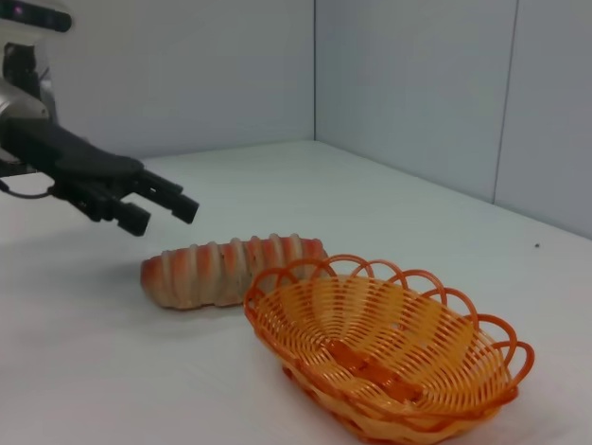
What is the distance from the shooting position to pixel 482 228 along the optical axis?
23.49 inches

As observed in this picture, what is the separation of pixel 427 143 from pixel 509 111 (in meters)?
0.145

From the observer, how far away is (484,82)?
25.75 inches

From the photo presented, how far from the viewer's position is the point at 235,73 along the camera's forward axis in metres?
0.932

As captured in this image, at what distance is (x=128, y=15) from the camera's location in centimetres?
83.7

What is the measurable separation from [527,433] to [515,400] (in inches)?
1.12

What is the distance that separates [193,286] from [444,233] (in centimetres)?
28.2

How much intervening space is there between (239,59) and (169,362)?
65.8 centimetres

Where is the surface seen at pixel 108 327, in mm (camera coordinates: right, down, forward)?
(-135, 76, 418)

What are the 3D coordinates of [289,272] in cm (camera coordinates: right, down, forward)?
(-0.4, 3.4, 39.4)

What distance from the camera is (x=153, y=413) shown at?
327 millimetres

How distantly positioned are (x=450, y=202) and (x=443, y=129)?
106mm

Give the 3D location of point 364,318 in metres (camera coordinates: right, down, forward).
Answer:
(0.046, 0.065, 0.386)

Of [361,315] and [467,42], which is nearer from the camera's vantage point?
[361,315]

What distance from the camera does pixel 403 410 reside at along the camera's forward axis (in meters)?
0.303

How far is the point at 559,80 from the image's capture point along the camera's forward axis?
22.28 inches

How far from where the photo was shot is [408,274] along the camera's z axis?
38.4 centimetres

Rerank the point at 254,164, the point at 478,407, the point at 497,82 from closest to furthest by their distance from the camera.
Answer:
the point at 478,407 → the point at 497,82 → the point at 254,164

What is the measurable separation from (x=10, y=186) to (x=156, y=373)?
0.515 m

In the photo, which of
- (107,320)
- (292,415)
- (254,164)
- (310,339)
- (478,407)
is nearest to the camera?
(478,407)

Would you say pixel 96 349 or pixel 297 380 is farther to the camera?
pixel 96 349

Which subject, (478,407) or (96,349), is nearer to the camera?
(478,407)

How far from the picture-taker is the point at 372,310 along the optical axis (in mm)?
387
